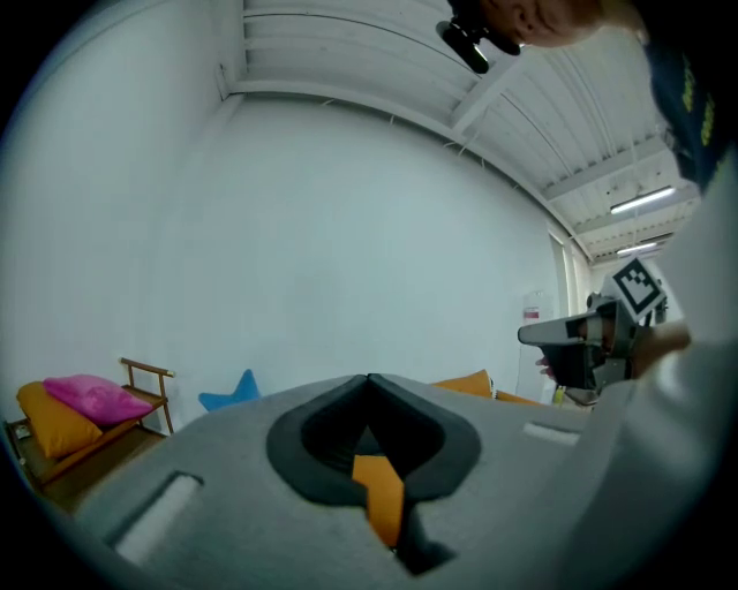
[request] Give the depth of the point at (408, 239) relative to the camera. Answer in m. Just the number.
[reply] 1.037
[request] What's the range from the camera to the point at (520, 385) in m? Just the number.
[reply] 1.229
[request] The point at (358, 252) — depth in m? Just the number.
[reply] 0.927
[request] What's the distance from my viewpoint to the point at (235, 254) in m? Just the number.
[reply] 0.729
[request] The point at (361, 284) and the point at (351, 164): distance in m? Just the number.
[reply] 0.804
[request] checking depth order, the point at (361, 284) or the point at (479, 300) nearer the camera?
[reply] point at (361, 284)
